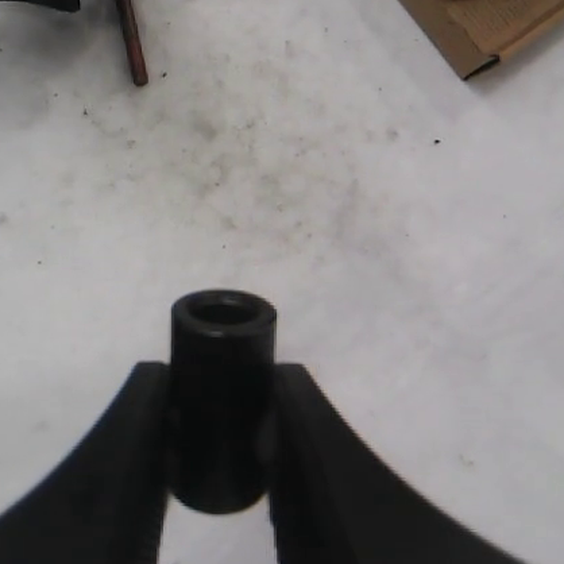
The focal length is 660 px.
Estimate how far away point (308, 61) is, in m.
0.43
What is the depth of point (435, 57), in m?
0.45
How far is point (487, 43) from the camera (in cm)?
45.2
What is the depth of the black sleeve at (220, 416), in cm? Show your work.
Real size: about 3.8 cm
Opposite edges: (219, 514), (223, 290)
Apparent size = sqrt((223 - 219)^2 + (514 - 290)^2) = 224 px
Distance = focal length * real size / apparent size = 660 * 3.8 / 224 = 11.2 cm
